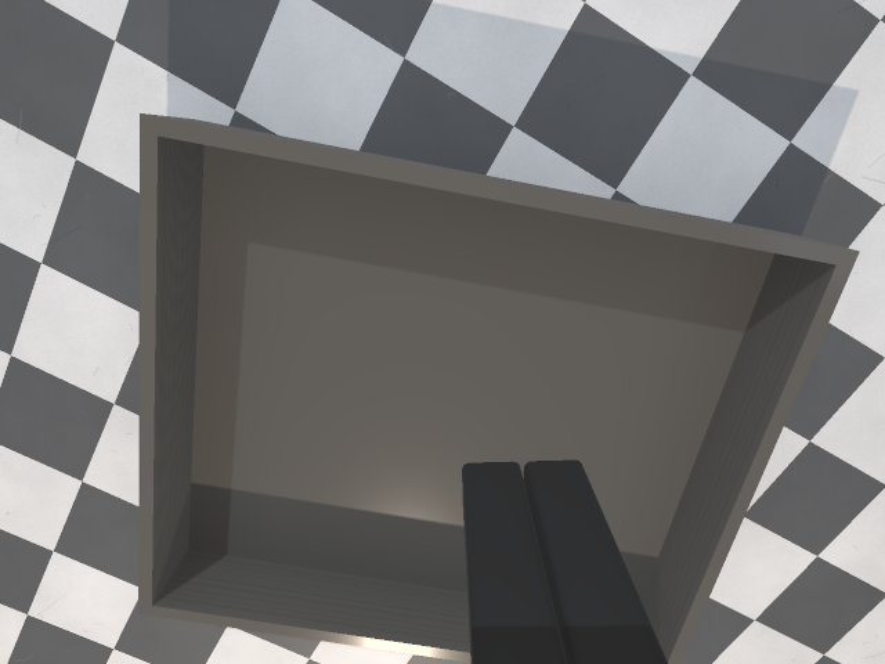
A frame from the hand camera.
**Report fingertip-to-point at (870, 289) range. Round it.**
Approximately 18 cm.

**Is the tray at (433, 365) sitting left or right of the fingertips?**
Left.

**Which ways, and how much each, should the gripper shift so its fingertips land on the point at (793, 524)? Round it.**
14 cm right, 9 cm down, 10 cm forward.

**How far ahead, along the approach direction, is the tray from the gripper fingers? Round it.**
Approximately 10 cm.

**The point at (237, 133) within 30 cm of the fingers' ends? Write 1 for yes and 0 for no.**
1

